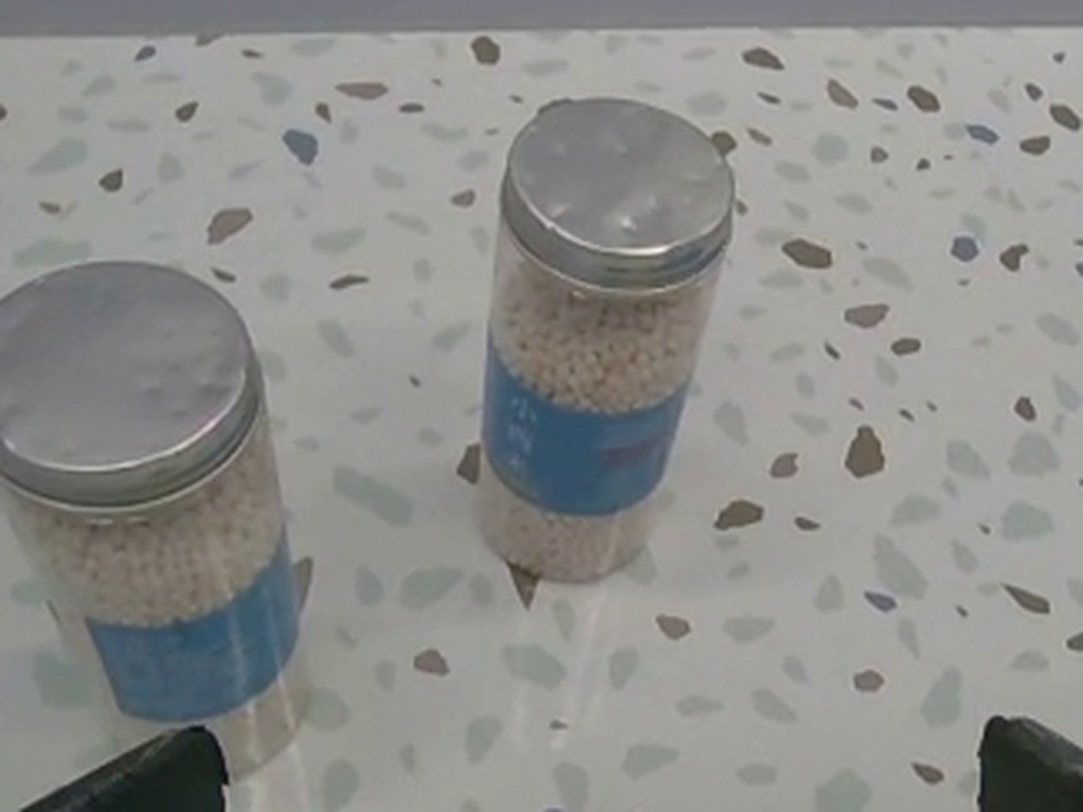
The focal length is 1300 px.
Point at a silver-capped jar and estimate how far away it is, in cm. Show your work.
Pixel: (110, 379)
Edges: (19, 542), (281, 499)
Size in pixels = √((281 - 19)² + (542 - 499)²) = 266 px
Real size ≈ 5.5 cm
Depth = focal length × real size / size in pixels = 1300 × 5.5 / 266 = 26.9 cm
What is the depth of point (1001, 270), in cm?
54.5
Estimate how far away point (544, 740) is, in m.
0.392
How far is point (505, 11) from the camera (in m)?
0.617
